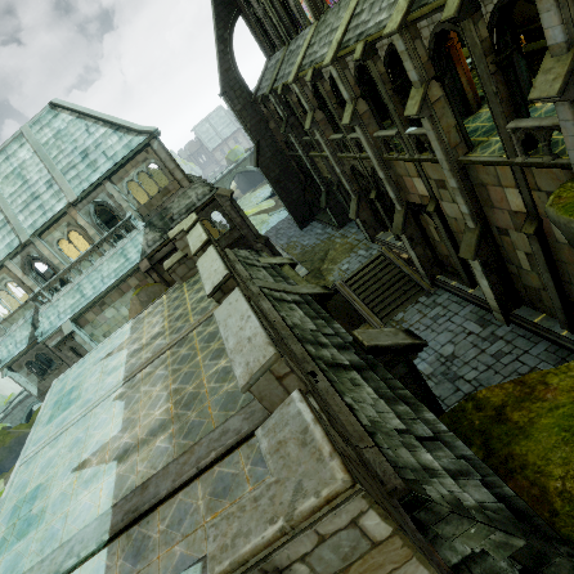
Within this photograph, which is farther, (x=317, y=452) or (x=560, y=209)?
(x=560, y=209)

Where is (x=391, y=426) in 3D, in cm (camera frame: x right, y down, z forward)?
(163, 223, 651)

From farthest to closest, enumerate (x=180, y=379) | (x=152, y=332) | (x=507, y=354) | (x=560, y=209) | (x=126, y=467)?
1. (x=507, y=354)
2. (x=152, y=332)
3. (x=560, y=209)
4. (x=180, y=379)
5. (x=126, y=467)

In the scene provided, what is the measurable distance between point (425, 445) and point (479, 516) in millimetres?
1386

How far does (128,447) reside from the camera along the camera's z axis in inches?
348

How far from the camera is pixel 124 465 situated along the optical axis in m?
8.35

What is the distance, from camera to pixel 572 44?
36.0ft

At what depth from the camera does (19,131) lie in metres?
29.6

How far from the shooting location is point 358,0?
20.4 metres

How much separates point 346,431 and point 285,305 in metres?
5.85

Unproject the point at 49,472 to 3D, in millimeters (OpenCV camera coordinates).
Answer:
(-6375, 4993, 10082)

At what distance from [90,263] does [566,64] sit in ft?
94.1

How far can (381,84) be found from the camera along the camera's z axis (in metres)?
19.0

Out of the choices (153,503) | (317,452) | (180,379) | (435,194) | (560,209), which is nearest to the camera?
(317,452)

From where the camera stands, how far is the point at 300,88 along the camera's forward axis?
26715 mm

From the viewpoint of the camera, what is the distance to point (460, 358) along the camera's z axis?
836 inches

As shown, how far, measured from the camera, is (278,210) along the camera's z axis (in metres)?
51.8

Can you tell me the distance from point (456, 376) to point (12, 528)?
61.8 ft

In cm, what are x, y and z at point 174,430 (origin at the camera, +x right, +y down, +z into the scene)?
(-241, 307, 832)

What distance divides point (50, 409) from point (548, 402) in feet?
48.6

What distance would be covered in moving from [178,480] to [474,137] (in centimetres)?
1770

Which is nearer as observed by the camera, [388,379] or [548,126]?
[388,379]

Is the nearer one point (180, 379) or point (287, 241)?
point (180, 379)
